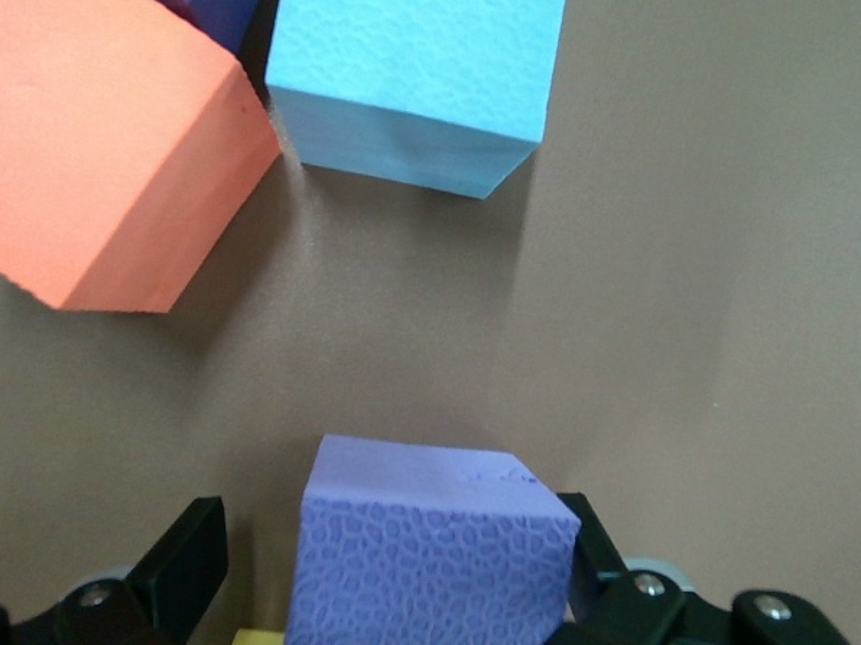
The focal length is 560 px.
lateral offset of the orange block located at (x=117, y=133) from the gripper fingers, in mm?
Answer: 51mm to the left
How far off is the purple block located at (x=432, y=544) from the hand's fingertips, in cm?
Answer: 4.9cm
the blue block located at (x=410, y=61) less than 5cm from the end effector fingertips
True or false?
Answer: false
